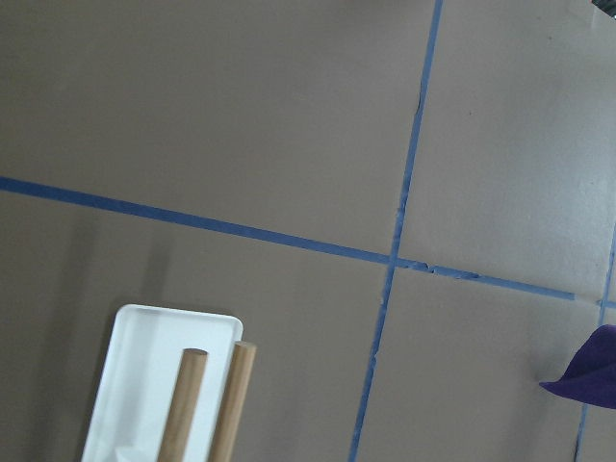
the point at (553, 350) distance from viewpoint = 61.7 centimeters
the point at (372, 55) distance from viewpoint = 46.1 centimeters
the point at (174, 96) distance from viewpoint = 37.4 centimeters
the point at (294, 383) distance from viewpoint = 43.9 centimeters
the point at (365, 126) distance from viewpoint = 46.1 centimeters
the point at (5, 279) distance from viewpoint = 32.7 centimeters
